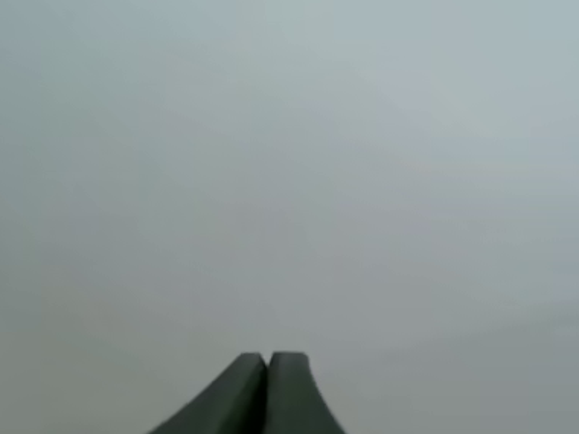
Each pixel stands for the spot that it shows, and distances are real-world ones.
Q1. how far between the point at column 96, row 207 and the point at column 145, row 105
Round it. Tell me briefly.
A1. 9 cm

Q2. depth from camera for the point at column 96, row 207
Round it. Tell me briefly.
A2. Estimated at 46 cm.

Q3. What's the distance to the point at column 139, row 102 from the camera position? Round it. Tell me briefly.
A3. Approximately 46 cm.

